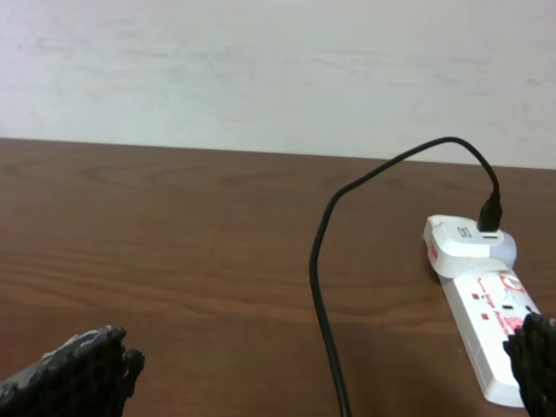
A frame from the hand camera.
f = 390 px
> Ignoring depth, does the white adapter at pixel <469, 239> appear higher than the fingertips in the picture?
yes
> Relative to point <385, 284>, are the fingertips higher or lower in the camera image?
lower
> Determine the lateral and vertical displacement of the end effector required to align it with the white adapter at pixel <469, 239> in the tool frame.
14.6 centimetres right; 9.8 centimetres down
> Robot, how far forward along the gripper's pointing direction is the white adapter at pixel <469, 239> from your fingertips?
about 24.7 centimetres
